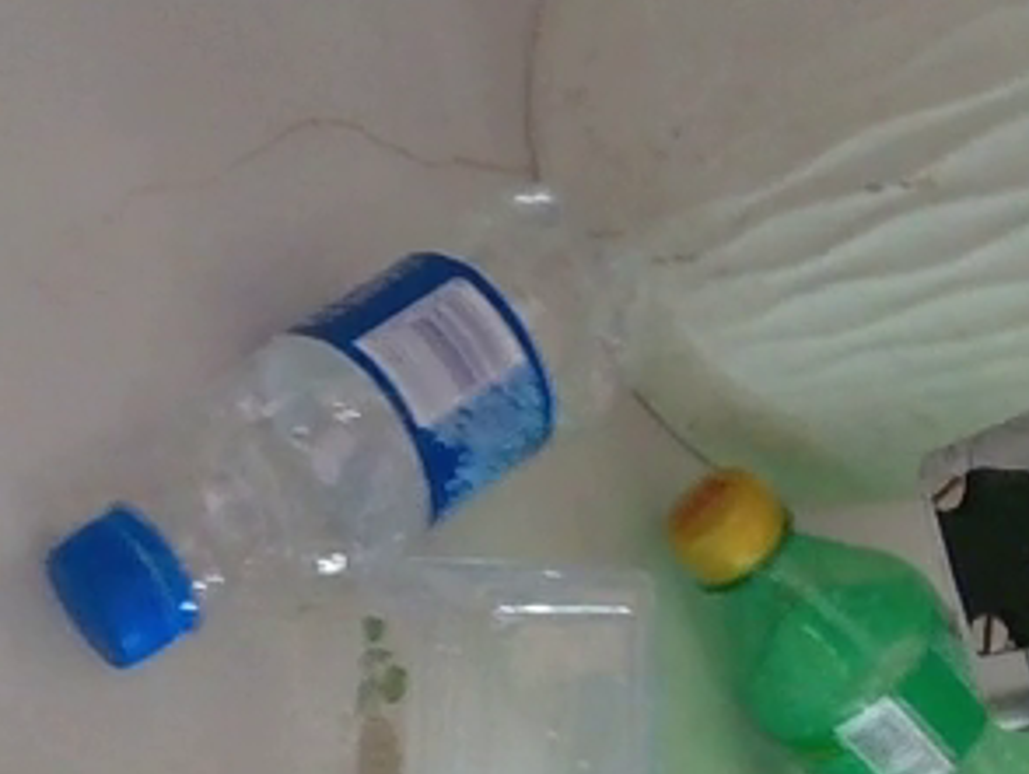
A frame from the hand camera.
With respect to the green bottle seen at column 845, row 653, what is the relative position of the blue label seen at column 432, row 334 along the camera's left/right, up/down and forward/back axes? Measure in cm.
Left: 10.8 centimetres; up: 8.0 centimetres; back: 5.9 centimetres.
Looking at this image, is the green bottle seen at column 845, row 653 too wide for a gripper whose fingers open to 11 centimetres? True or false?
False.
